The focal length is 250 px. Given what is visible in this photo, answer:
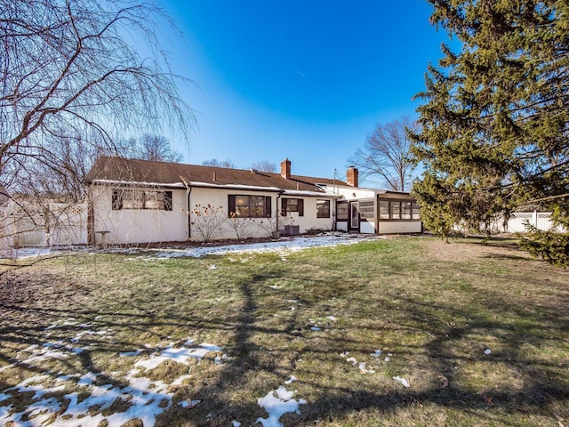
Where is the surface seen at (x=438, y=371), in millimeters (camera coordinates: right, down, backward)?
(1423, 1456, -2266)

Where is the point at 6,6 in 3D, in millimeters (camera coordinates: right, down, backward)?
(-1952, -1452, -1725)

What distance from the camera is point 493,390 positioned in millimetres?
1999

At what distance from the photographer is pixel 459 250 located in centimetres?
895

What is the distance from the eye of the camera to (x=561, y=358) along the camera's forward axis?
7.94 feet

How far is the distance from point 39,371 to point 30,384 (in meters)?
0.21

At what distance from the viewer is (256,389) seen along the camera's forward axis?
208 cm

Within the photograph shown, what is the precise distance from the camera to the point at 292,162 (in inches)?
775

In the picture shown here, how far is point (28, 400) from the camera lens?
2.00 metres

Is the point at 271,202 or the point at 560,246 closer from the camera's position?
the point at 560,246

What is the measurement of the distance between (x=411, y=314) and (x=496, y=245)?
998cm

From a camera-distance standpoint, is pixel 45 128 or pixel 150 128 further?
pixel 150 128

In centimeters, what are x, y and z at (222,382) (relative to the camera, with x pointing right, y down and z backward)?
(-54, 148, -215)

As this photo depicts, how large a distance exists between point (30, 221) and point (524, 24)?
29.8ft

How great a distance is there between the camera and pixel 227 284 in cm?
502

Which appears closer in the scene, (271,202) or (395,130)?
(271,202)

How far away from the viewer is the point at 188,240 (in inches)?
446

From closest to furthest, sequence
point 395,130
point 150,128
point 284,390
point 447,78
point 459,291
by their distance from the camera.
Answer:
point 284,390 → point 150,128 → point 459,291 → point 447,78 → point 395,130

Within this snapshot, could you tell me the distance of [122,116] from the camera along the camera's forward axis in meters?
2.52

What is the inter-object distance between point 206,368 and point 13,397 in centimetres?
154

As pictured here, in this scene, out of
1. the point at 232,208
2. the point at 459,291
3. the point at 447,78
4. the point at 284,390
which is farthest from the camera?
the point at 232,208

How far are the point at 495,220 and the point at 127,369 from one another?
833cm

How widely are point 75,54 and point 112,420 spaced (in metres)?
2.91
